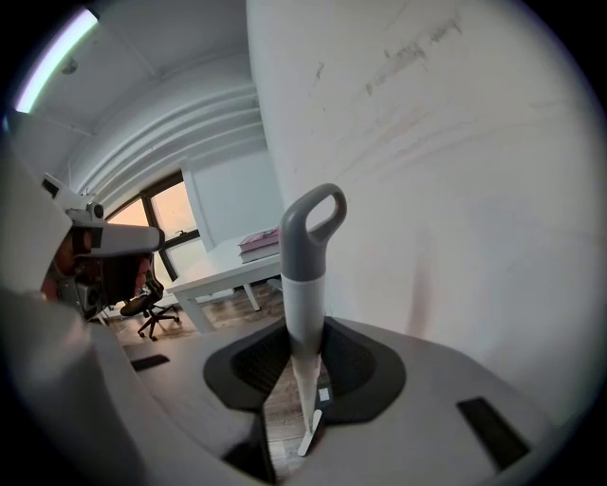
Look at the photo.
**In the actual world, point (x=413, y=266) is how far from point (x=186, y=266)? Tell me briefly.**
Best guess: 2644 millimetres.

**Judge whether point (x=292, y=183) lies more than 200 millimetres away from the camera.**
yes

**Camera distance of point (x=276, y=331)? Tell me briefly.**
Roughly 82 millimetres from the viewpoint.

**From point (x=399, y=140), how far is point (x=276, y=331)? Tell me briefly.**
About 149 millimetres.

**How far back from the lens is point (x=215, y=266)? Tell me briefly.**
Looks like 561 millimetres.

**depth from camera for point (x=399, y=140)
Answer in a sentence.**
The depth is 72 millimetres.

**Which one is more in the foreground, point (x=409, y=225) or point (x=186, y=266)? Tell me briefly.**
point (x=409, y=225)

